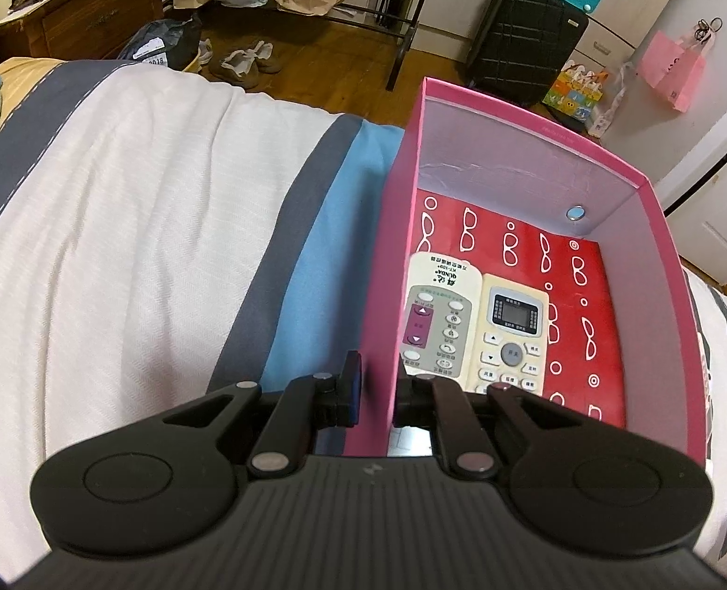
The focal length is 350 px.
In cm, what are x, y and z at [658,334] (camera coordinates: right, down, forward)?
(21.6, 3.2, 18.7)

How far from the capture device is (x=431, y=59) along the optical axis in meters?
1.211

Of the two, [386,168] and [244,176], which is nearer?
[244,176]

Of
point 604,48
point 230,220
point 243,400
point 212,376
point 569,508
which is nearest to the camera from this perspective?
point 569,508

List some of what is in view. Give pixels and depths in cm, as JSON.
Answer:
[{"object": "black suitcase", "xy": [521, 42], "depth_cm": 93.8}, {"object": "pink box", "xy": [521, 131], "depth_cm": 20.5}, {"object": "white remote", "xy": [437, 313], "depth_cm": 20.9}, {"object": "cream remote", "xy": [512, 337], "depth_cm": 21.6}, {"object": "bed cover", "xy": [133, 225], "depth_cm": 21.9}]

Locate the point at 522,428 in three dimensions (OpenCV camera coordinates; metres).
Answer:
(0.035, 0.030, 0.069)

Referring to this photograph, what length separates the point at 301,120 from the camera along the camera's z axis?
0.990ft

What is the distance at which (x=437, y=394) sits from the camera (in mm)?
92

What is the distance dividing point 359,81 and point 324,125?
0.919m

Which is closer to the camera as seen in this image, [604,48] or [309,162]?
[309,162]

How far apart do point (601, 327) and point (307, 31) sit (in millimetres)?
1480

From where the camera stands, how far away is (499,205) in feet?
0.867

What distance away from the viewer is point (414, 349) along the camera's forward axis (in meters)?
0.197

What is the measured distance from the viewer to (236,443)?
0.073 meters

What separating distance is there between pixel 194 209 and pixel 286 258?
0.273 ft

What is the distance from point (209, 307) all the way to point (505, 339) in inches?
7.54

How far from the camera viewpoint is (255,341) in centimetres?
20.8

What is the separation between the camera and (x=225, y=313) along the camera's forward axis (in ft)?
0.691
